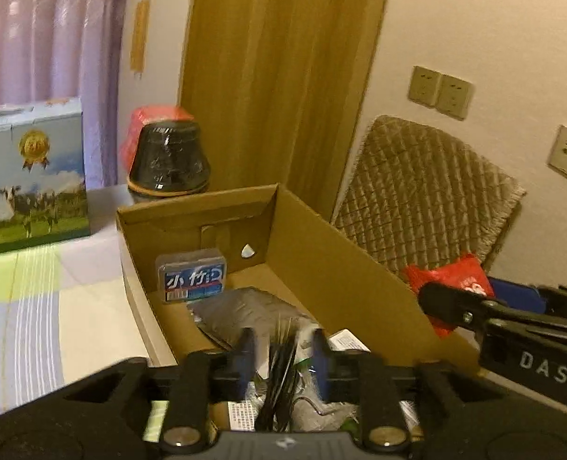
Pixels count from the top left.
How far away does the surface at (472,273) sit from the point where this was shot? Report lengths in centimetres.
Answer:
18.4
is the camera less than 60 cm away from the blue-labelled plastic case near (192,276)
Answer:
Yes
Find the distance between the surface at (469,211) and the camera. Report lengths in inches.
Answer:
24.6
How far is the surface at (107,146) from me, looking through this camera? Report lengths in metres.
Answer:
1.241
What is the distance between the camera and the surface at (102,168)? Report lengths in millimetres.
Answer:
1269
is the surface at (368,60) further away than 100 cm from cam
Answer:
No
